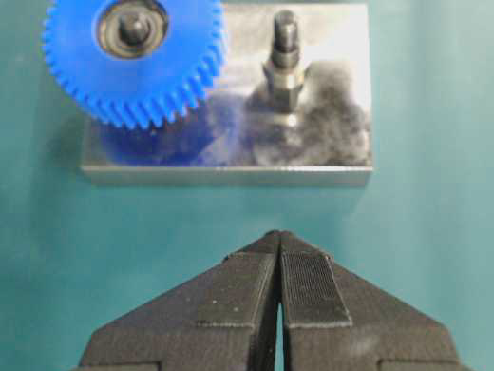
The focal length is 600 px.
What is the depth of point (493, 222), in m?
0.322
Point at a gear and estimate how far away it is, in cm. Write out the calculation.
Position in the image: (142, 66)
Endpoints: (48, 64), (220, 64)
Span in pixels = 220 - 48 = 172 px
Physical span ≈ 7.8 cm
Depth = focal length * physical span / span in pixels = 600 * 7.8 / 172 = 27.2 cm
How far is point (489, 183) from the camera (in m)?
0.329
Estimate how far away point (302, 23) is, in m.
0.333
